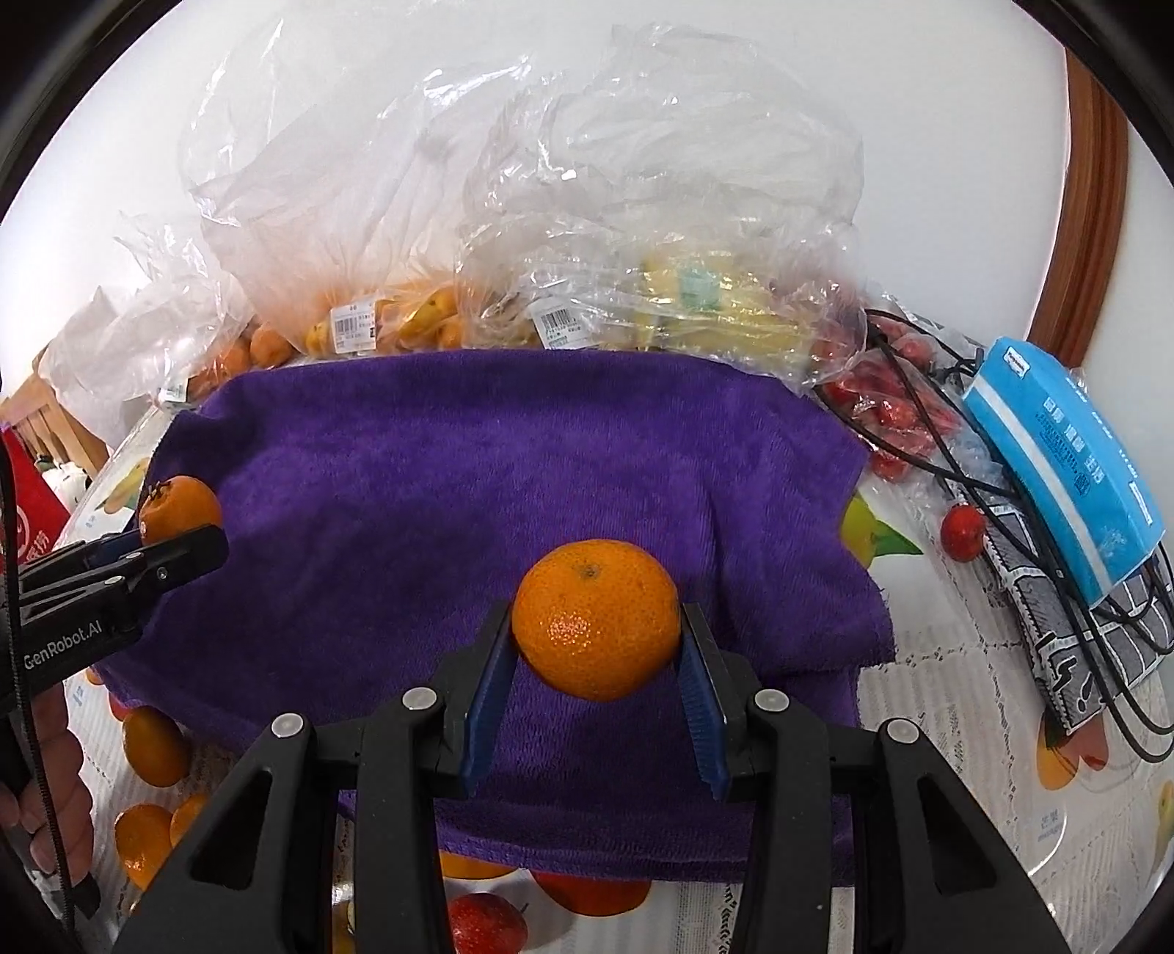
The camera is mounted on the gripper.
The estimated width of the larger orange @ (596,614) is 3.9cm.
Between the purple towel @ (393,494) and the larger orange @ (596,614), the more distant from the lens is the purple towel.
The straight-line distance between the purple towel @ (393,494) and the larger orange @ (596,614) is 14.4cm.
